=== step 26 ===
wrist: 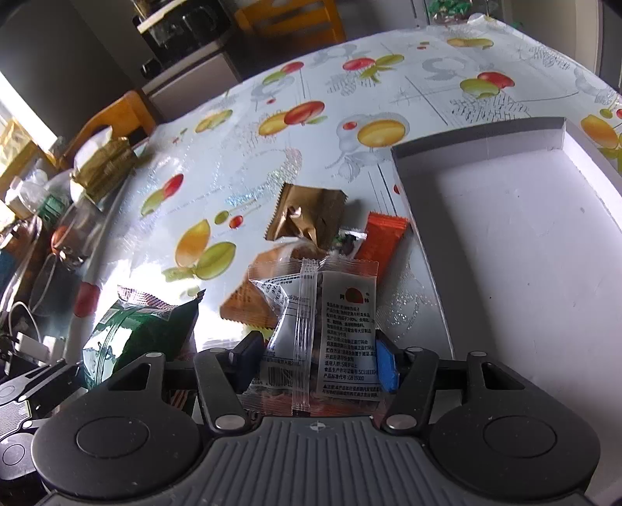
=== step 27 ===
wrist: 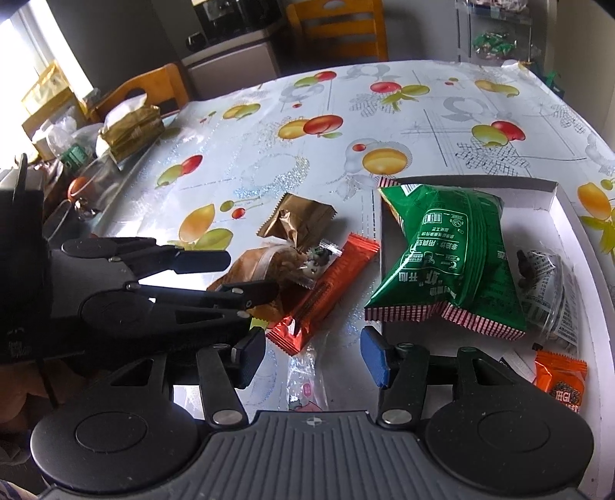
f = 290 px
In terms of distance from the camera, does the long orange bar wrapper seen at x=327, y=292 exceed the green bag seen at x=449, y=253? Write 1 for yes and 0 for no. 1
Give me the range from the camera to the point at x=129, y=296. 12.4 centimeters
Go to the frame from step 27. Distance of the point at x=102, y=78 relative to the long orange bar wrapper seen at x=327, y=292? 129.1 centimeters
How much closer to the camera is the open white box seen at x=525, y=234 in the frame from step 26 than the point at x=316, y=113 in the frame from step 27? 24.5 centimeters
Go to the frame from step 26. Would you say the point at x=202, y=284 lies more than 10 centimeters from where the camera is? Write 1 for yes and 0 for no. 1
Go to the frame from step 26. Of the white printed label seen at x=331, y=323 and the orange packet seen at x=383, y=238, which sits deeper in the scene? the orange packet
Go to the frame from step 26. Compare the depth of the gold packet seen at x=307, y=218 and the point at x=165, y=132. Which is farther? the point at x=165, y=132
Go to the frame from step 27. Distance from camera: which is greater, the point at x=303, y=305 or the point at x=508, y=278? the point at x=303, y=305
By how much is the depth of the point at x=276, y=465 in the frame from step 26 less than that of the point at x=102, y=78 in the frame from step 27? 69.9 centimeters
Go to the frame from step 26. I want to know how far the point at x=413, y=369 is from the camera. 8.2 centimeters
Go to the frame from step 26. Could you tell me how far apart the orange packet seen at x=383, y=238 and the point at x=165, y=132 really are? 60.0 centimeters
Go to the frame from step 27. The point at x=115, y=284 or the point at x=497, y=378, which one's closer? the point at x=497, y=378
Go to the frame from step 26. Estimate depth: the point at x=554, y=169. 18.9 centimeters
